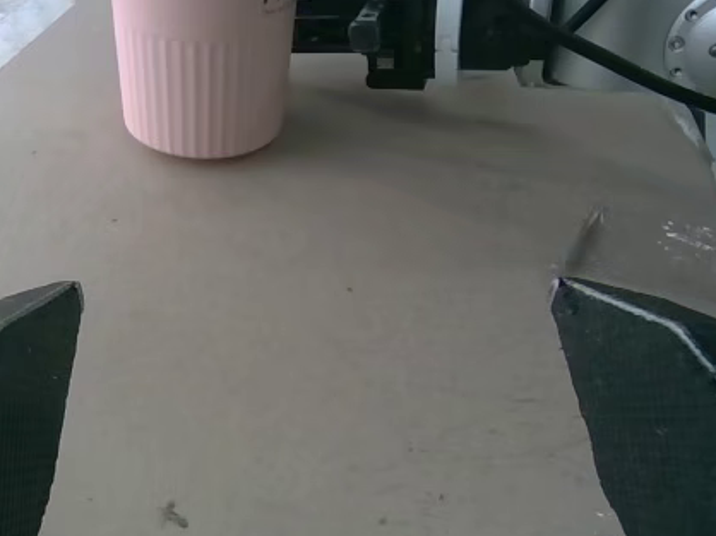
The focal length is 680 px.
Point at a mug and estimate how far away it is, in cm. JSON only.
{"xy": [201, 21], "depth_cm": 26.2}
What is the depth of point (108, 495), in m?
0.186
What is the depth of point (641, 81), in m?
0.271
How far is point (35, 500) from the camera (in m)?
0.080
